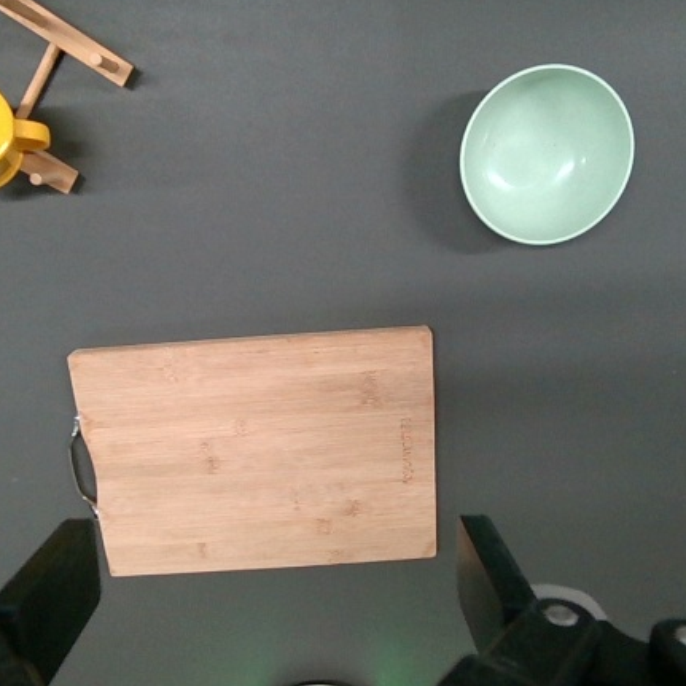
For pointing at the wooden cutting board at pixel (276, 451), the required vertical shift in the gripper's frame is down.
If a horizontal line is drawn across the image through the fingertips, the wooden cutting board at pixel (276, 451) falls above it.
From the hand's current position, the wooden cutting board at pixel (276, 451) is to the left.
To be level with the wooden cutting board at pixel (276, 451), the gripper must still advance 41.1cm.
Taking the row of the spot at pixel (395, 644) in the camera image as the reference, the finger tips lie above it.
